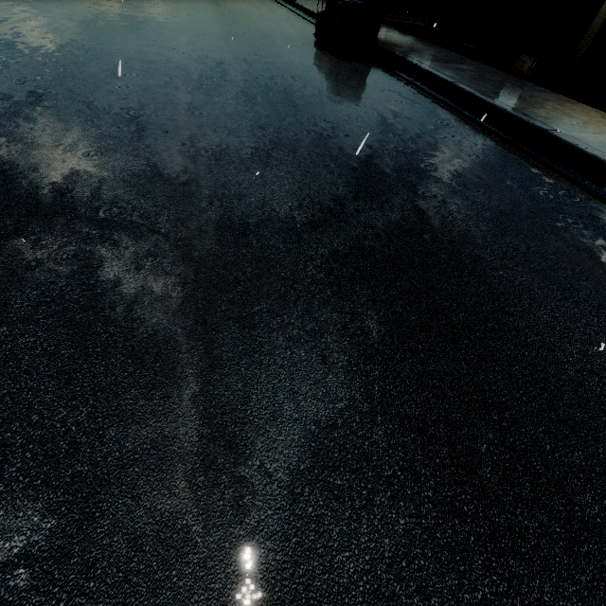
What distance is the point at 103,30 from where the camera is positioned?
7.68 m

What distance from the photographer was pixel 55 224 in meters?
2.53

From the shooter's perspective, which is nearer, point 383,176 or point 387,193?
point 387,193

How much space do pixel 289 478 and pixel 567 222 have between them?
4151mm

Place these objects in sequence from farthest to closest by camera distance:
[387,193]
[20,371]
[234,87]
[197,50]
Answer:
[197,50], [234,87], [387,193], [20,371]

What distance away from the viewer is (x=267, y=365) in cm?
187

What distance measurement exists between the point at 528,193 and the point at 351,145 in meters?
2.43

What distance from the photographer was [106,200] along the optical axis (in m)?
2.84

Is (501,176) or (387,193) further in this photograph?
(501,176)

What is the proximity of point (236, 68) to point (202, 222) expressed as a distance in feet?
19.1

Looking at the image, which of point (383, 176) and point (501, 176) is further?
point (501, 176)

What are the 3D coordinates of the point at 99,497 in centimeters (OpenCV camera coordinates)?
(-90, 86, 134)

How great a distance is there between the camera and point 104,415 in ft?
5.16

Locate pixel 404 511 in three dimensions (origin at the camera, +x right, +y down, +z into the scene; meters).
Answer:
(0.48, 0.99, 1.43)

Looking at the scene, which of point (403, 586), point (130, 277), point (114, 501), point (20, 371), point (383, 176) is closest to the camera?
point (403, 586)

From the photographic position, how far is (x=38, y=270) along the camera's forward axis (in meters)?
2.18

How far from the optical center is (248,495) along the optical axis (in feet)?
4.62

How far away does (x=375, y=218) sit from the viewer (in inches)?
123

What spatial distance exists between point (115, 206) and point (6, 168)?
4.38ft

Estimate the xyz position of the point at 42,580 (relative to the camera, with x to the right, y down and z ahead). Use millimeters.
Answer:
(-994, 1059, 1154)

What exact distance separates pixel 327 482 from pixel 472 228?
9.61 ft

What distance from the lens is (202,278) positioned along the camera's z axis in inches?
90.4

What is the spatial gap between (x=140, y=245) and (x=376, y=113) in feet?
16.6
